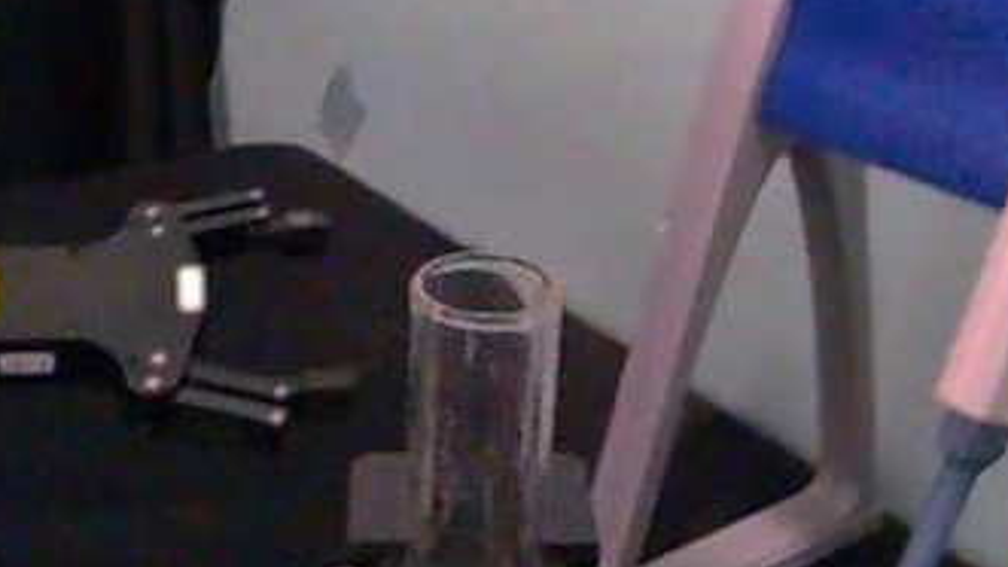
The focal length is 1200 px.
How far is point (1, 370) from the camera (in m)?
0.41
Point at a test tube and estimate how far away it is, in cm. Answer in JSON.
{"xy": [485, 352], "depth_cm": 13.1}
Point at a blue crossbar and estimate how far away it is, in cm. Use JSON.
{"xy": [918, 56], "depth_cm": 35.2}
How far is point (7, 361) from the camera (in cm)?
40.4
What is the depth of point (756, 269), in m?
0.58
